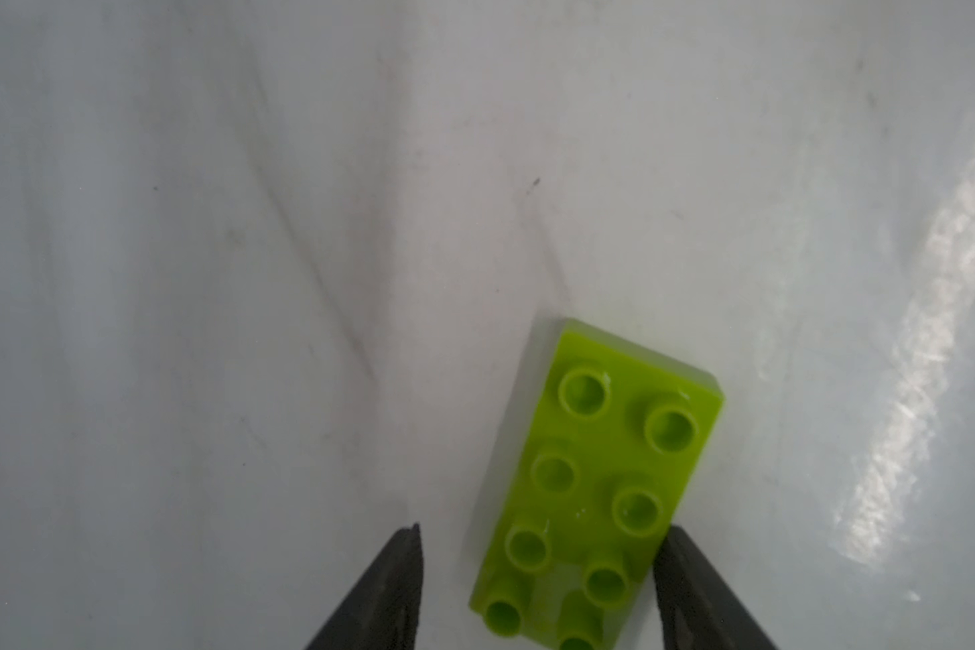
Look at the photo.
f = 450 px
How far must I translate sideways so my jaws align with the eight-stud brick at 596,501? Answer in centimeters. Roughly is fine. Say it as you would aloud.

One centimetre to the right.

depth from camera for the eight-stud brick at 596,501
Answer in centimeters. Roughly is fine. Say it as you would aloud.

Nine centimetres.

